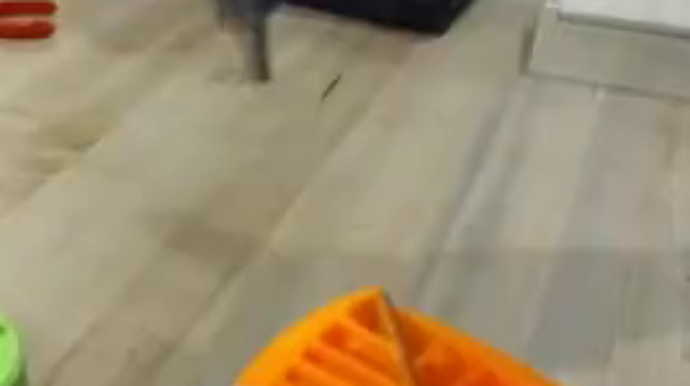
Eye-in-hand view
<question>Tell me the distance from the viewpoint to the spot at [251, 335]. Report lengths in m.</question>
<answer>0.446 m</answer>
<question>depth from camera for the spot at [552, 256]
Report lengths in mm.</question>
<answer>547 mm</answer>
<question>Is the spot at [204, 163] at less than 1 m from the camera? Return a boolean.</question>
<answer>true</answer>
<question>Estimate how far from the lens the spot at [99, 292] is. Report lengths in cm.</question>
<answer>45.7 cm</answer>
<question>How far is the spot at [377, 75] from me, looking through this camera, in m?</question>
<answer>0.734 m</answer>
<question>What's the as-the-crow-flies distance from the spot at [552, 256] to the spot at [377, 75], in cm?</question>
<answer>24.0 cm</answer>
